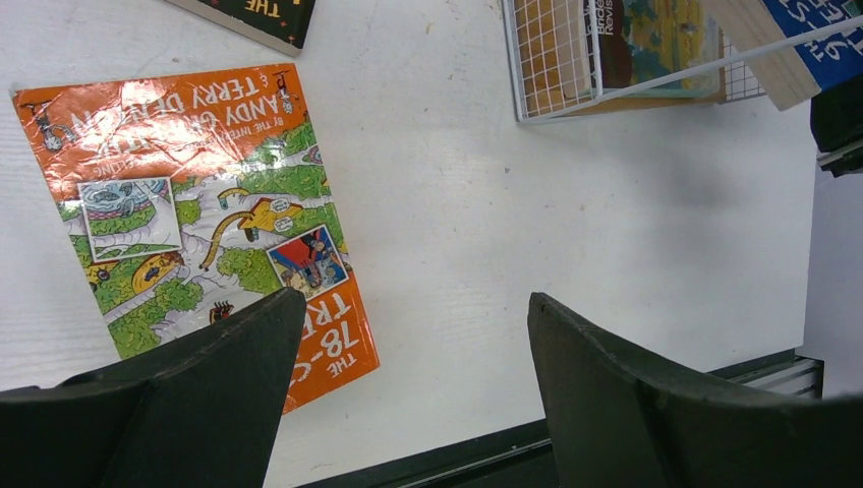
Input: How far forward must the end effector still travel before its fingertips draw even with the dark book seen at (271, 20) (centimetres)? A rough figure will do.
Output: approx. 18 cm
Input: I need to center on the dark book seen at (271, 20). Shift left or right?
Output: left
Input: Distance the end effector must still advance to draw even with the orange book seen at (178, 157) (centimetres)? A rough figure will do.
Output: approx. 10 cm
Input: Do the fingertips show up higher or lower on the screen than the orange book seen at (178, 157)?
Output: lower
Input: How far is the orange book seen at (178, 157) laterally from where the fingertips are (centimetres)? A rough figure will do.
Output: 13 cm left
